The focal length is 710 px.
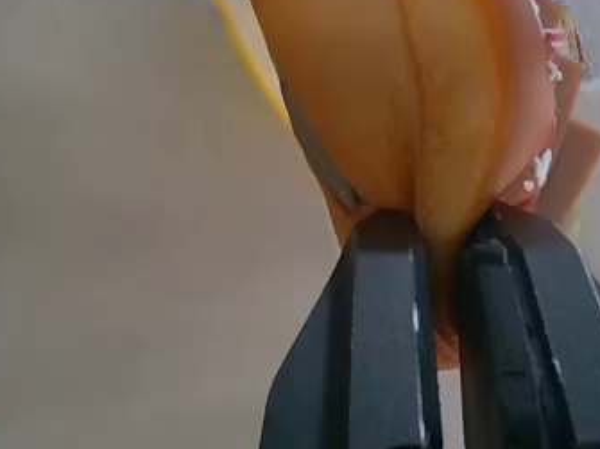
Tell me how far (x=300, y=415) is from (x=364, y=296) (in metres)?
0.013

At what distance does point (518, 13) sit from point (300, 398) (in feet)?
0.169

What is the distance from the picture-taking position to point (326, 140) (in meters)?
0.093

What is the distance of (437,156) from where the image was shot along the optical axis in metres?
0.084

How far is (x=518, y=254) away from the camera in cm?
7.6

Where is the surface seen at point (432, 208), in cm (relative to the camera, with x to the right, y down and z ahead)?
(1.6, -0.2, 8.5)

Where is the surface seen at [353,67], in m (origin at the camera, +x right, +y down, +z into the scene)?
(0.007, -0.020, 0.087)

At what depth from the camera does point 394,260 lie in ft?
0.254

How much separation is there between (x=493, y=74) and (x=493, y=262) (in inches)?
0.87

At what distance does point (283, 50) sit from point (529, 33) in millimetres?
32

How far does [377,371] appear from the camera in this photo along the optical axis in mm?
64

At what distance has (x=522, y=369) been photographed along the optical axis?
65 millimetres

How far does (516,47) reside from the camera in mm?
82

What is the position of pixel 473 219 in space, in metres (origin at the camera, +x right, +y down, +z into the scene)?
(0.021, -0.001, 0.085)

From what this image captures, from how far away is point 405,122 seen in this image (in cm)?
8.5

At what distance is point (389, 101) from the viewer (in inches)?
3.36
